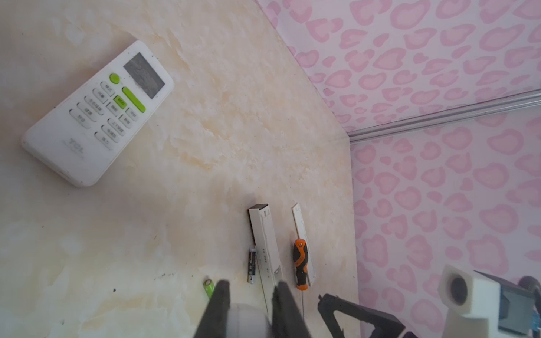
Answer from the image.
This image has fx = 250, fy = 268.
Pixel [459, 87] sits 729 millimetres from the camera.
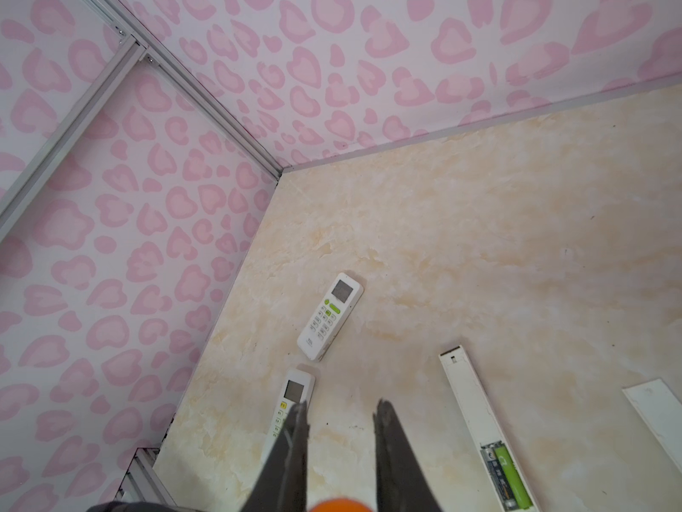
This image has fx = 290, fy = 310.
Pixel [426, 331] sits 386 millimetres from the camera.
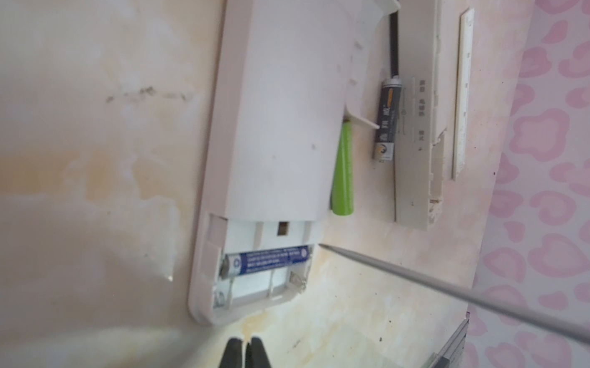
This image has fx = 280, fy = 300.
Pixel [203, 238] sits 85 millimetres from the camera.
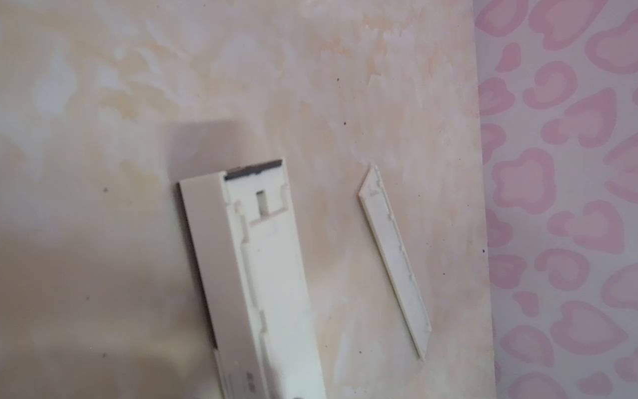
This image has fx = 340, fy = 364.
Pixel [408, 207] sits 276 millimetres from the camera.
